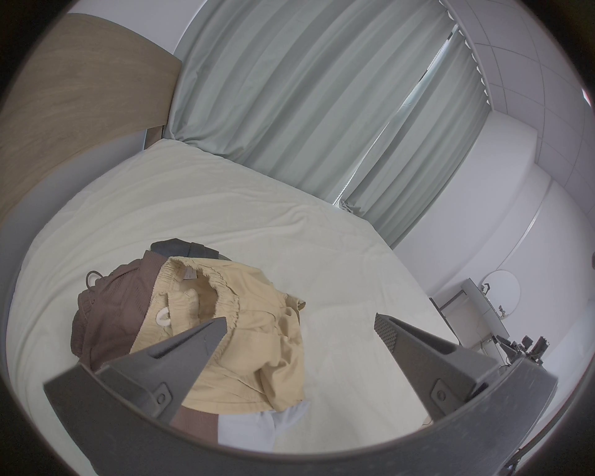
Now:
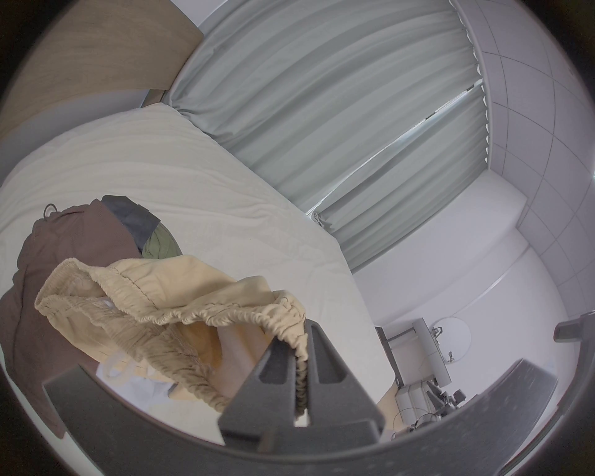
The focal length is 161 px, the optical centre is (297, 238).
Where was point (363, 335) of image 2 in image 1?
[422, 308]
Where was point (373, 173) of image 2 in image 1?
[388, 145]
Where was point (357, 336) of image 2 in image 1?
[418, 311]
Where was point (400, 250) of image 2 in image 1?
[432, 215]
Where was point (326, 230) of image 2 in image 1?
[356, 214]
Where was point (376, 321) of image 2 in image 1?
[427, 292]
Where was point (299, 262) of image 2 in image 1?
[348, 254]
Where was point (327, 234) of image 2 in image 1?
[359, 218]
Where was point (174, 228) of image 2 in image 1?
[232, 255]
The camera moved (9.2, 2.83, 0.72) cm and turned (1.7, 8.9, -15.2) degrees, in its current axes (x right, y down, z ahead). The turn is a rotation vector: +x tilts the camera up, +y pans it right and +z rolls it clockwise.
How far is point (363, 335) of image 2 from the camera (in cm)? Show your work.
In image 1: (422, 308)
Lens distortion: too large to triangulate
Depth by eye ≈ 85.5 cm
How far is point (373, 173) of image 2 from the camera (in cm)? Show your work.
In image 1: (388, 145)
Lens distortion: too large to triangulate
Depth by eye ≈ 127.5 cm
